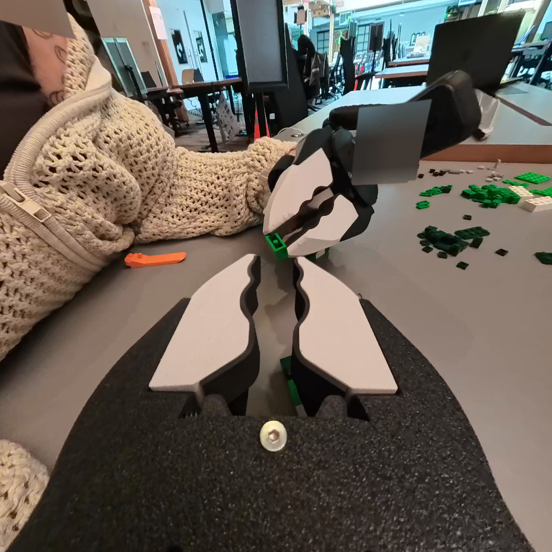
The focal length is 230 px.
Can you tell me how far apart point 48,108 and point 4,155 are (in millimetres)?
71

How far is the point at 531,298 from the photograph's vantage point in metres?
0.202

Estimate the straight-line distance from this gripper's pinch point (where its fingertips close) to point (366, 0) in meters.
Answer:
7.501

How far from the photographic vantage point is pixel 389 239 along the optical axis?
28.6cm

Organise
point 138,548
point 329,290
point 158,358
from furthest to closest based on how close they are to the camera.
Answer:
point 329,290 > point 158,358 > point 138,548

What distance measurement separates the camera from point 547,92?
780 millimetres

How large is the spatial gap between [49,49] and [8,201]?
14.4 cm

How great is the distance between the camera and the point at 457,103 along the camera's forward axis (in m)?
0.153

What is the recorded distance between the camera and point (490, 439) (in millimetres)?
133

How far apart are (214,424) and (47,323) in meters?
0.281

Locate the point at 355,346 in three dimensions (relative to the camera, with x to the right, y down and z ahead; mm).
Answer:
(26, 23, 74)

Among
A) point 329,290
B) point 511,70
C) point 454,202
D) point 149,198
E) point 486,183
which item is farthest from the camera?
point 511,70

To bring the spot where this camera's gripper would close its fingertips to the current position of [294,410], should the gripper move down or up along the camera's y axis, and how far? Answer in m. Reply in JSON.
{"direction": "down", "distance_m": 0.098}

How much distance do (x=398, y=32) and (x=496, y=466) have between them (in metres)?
6.077

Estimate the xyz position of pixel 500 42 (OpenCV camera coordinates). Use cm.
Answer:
(86.9, -90.2, 89.6)

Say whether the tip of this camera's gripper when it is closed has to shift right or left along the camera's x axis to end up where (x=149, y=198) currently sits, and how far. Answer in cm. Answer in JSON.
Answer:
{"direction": "left", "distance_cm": 15.7}

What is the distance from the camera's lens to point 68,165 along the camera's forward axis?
17.8cm

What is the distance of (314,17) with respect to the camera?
4977 mm

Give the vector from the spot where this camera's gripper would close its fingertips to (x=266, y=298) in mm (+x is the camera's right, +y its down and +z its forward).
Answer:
(-10, 32, 87)

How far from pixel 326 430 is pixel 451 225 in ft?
1.115

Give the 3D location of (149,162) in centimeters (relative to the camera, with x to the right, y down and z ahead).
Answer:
(-14.3, -12.8, 26.1)

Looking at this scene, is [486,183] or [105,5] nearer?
[486,183]

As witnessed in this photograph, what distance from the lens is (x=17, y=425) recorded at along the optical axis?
16.2 cm

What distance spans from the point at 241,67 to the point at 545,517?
84.5 cm

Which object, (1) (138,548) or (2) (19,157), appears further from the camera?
(2) (19,157)

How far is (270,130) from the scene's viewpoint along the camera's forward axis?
4.027 ft

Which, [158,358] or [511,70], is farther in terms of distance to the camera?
[511,70]
